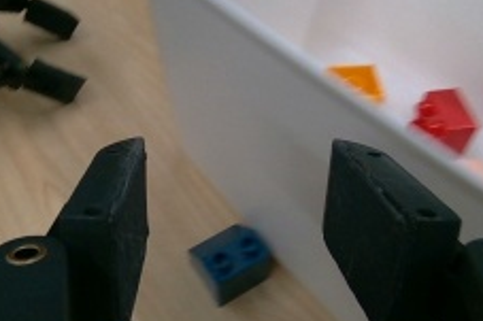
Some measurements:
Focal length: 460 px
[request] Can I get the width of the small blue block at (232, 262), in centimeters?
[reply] 3.3 centimeters
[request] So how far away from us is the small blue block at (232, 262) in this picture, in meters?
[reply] 0.226 meters
